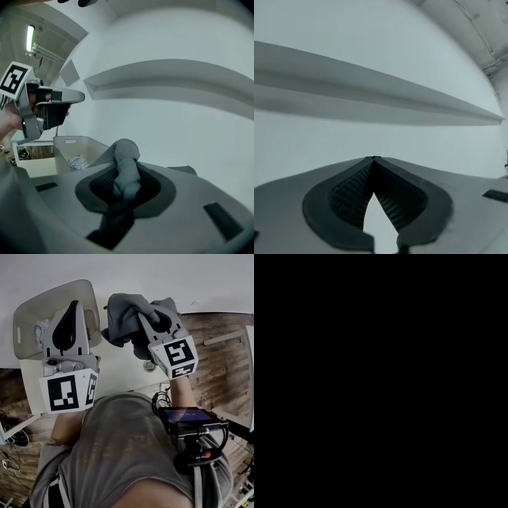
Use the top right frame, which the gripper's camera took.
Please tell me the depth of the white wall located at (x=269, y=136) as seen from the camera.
The camera is separated from the white wall located at (x=269, y=136) by 30.2 centimeters.
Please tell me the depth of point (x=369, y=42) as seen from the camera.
The camera is separated from point (x=369, y=42) by 40.1 centimeters.
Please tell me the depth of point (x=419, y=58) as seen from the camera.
The camera is separated from point (x=419, y=58) by 59.1 centimeters.
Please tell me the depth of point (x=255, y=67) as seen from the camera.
The camera is separated from point (x=255, y=67) by 26.9 centimeters.
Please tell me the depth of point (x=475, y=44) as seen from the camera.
The camera is separated from point (x=475, y=44) by 196.0 centimeters.
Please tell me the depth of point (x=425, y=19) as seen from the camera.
The camera is separated from point (x=425, y=19) by 102.9 centimeters.
